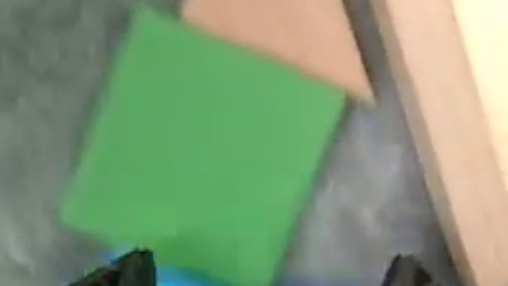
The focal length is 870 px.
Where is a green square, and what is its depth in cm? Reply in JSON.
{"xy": [209, 139], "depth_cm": 13.9}
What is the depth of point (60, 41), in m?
0.14
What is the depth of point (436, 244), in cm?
15.6
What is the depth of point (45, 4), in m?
0.14
